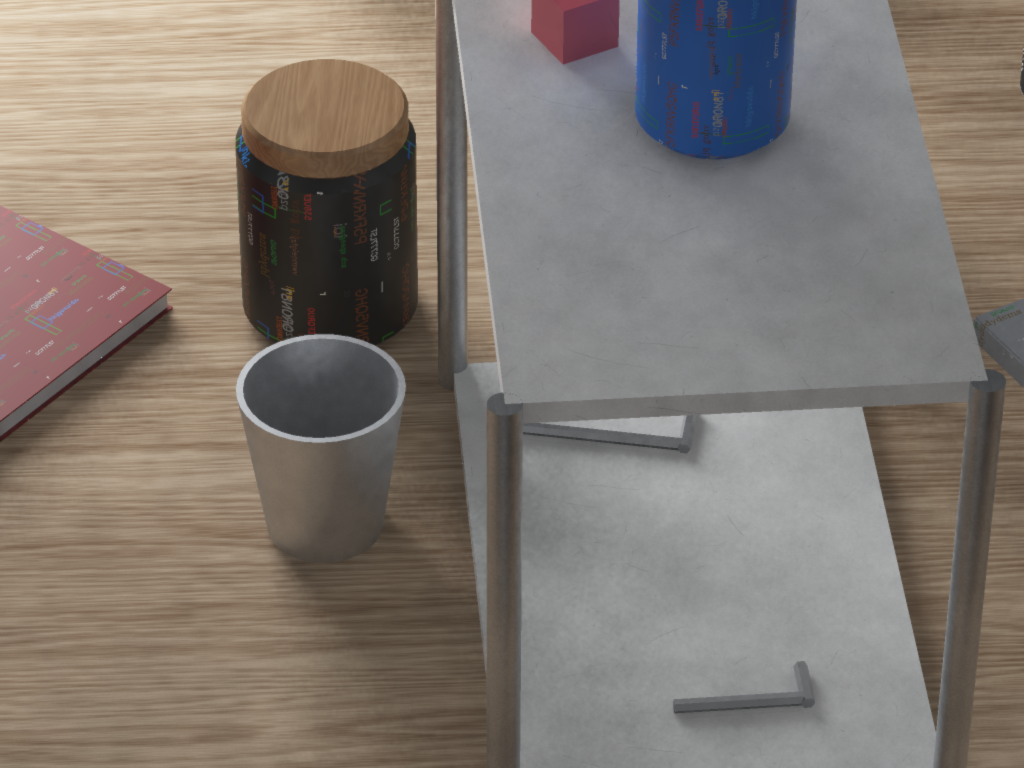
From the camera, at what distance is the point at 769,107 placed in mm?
1713

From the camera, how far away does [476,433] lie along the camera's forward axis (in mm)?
1930

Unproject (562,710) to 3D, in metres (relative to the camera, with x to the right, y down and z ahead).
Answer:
(0.021, 0.138, 1.791)

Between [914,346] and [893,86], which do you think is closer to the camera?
[914,346]

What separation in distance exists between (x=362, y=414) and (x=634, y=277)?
0.254 meters

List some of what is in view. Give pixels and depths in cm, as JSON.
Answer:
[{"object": "jar", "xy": [327, 203], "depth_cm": 192.5}]

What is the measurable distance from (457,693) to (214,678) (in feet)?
0.343

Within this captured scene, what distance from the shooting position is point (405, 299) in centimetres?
198.7

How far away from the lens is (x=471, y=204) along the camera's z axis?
208.0 cm

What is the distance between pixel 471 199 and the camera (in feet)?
6.833

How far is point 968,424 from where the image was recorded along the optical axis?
5.345 ft

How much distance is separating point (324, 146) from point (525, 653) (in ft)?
0.852

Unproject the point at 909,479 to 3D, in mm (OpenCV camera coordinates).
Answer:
(180, 43, 1922)

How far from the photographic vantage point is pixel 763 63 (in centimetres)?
169.6

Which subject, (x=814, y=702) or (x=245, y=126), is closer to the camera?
(x=814, y=702)

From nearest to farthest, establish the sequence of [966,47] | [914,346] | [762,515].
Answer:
[914,346]
[762,515]
[966,47]

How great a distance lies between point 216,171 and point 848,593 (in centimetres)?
43.3

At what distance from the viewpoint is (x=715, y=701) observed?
5.866ft
